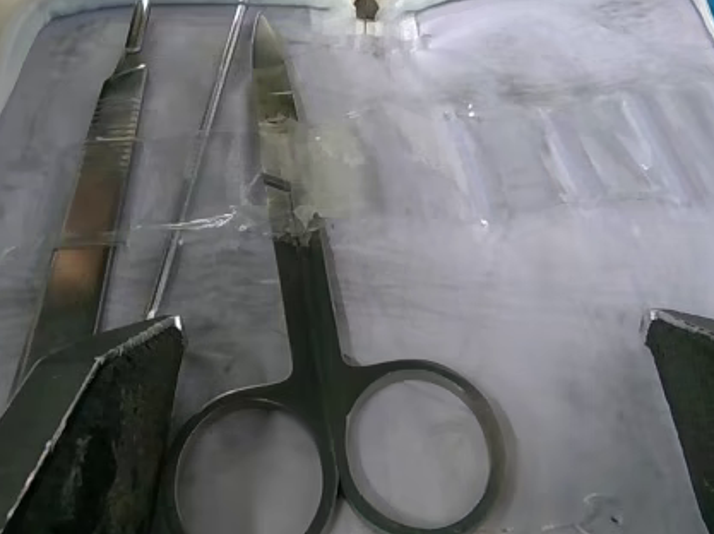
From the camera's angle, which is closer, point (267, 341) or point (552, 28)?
point (267, 341)

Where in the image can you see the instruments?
[315, 387]

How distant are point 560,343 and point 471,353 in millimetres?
14

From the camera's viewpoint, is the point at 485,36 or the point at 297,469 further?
the point at 485,36

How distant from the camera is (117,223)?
12.0 cm

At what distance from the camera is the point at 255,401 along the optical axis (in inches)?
3.87

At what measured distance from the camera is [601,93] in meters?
0.145

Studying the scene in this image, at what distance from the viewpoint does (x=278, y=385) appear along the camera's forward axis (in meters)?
0.100

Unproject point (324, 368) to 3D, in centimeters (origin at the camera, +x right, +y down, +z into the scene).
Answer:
(-0.5, 1.6, 10.2)

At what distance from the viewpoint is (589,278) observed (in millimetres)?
111

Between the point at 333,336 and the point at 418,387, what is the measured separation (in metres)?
0.016

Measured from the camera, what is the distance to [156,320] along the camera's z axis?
0.301 ft

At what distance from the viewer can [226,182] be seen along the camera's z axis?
127 millimetres

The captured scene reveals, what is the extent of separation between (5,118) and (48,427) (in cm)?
10.3

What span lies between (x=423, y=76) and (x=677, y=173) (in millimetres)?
57

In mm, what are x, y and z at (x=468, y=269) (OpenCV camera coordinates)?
(19, 1, 113)

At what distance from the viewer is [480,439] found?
9.4cm

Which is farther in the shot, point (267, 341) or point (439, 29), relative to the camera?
point (439, 29)
